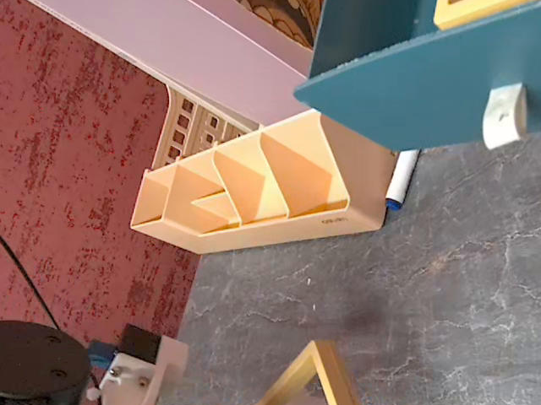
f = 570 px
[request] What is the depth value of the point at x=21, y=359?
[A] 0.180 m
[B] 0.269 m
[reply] B
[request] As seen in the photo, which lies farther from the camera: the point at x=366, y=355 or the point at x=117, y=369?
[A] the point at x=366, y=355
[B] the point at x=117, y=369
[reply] A
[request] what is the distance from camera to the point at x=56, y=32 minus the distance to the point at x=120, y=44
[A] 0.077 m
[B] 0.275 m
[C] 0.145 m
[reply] B
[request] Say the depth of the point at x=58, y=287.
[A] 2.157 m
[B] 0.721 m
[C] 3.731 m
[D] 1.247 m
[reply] B
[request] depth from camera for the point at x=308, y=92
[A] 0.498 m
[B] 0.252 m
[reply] B
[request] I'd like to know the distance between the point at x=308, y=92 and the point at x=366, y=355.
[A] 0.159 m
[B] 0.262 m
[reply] B
